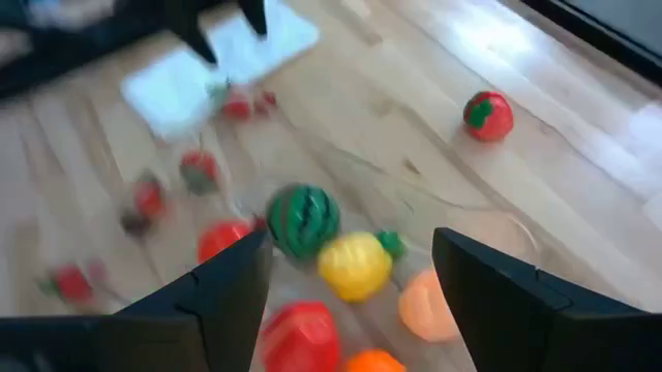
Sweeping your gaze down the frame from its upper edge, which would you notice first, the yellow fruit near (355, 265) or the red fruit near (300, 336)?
the yellow fruit
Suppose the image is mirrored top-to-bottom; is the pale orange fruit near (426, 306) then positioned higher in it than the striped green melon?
yes
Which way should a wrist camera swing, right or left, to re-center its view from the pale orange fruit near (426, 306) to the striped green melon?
left
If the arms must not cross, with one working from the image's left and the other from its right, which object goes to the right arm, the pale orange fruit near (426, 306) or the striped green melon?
the pale orange fruit
